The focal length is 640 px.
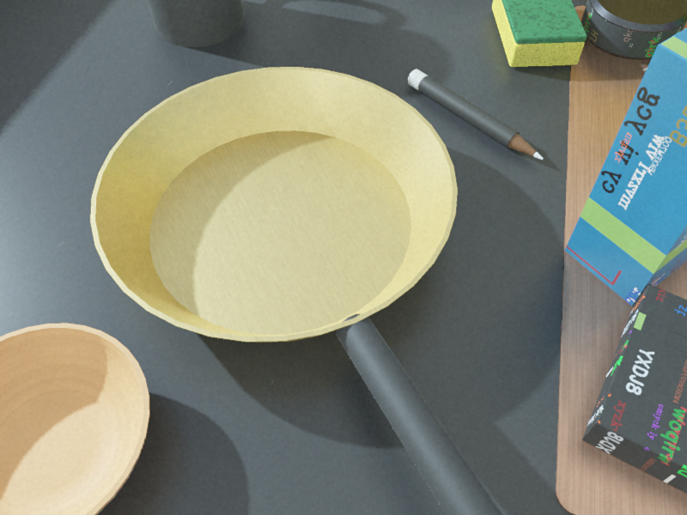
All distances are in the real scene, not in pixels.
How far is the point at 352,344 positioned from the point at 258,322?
0.264 ft

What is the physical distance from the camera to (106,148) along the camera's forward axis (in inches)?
19.87

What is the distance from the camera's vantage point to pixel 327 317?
407mm

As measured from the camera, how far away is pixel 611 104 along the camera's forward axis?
1.727 ft

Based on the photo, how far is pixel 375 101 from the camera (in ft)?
1.57

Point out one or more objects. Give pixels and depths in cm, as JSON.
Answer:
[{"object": "pan", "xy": [289, 228], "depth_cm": 45.0}]

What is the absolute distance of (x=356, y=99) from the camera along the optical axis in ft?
1.59

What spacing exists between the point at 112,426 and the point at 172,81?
314 mm

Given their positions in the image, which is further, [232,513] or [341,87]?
[341,87]

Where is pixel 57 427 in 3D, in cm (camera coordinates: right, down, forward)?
(-16.4, 9.8, 36.6)

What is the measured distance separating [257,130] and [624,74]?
320mm

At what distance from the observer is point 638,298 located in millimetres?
404

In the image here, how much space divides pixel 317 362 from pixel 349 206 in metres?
0.12

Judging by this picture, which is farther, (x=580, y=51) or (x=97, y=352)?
(x=580, y=51)

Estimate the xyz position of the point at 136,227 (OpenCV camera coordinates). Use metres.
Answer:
(-0.143, -0.020, 0.439)

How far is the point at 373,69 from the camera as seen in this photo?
0.56 metres

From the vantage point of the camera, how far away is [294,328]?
40.3 centimetres

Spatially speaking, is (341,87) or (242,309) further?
(341,87)
